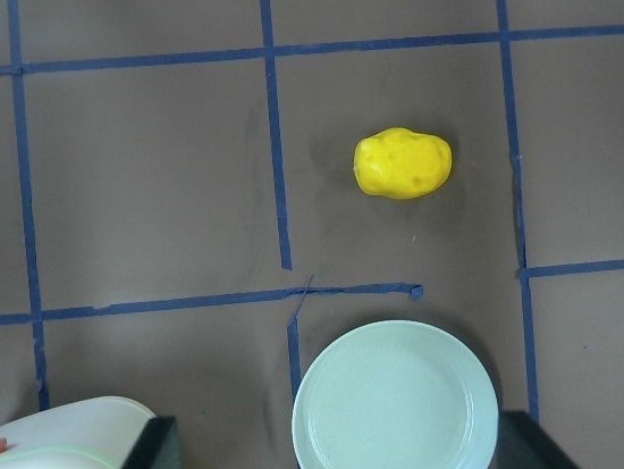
### Work out how far the surface at (335, 252) is from the camera's viewpoint. Measure in cm. Digits only.
52.1

### Less than 30 cm between the lens and the surface at (221, 64)? Reply YES or NO.
NO.

### Checking: how far is the surface at (578, 219) from my camera right now in cm? Digits only.
54.0

### In the actual world, the surface at (578, 219) is how far from the surface at (11, 359) in cm? Digits only.
57.5

### How far does the surface at (11, 359) lie from the point of view of this shot in cm? Digits only.
49.6

### Where along the depth axis is the surface at (463, 345), counting from the camera in cm? Digits only.
50.8

### Estimate, in the real 3D scene, the distance from the surface at (335, 252) to the surface at (407, 351). Measure in cm. Digits only.
11.9

